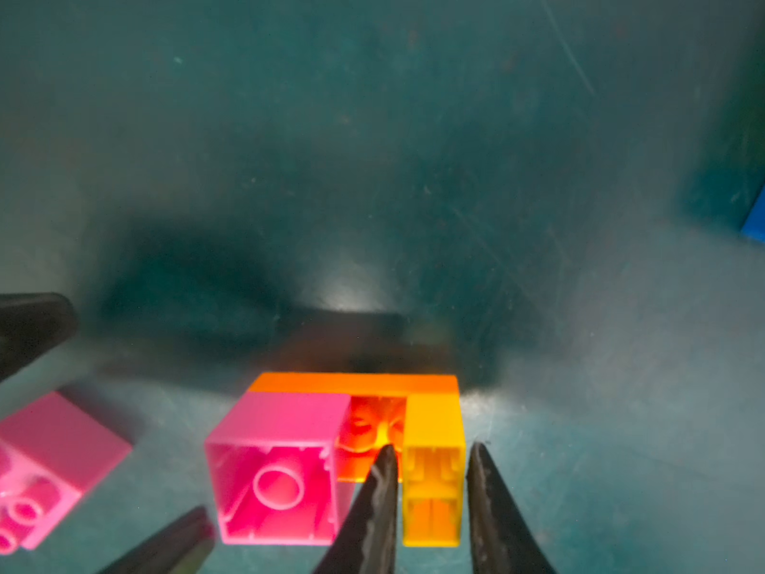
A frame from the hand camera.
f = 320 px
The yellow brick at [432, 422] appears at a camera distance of 8.7 cm.
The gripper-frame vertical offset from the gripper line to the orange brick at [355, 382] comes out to 1.7 cm up.
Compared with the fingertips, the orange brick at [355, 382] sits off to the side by 2.3 cm to the left.
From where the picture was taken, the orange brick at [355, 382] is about 10.0 cm away.
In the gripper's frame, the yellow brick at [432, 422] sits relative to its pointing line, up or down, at 1.7 cm up.
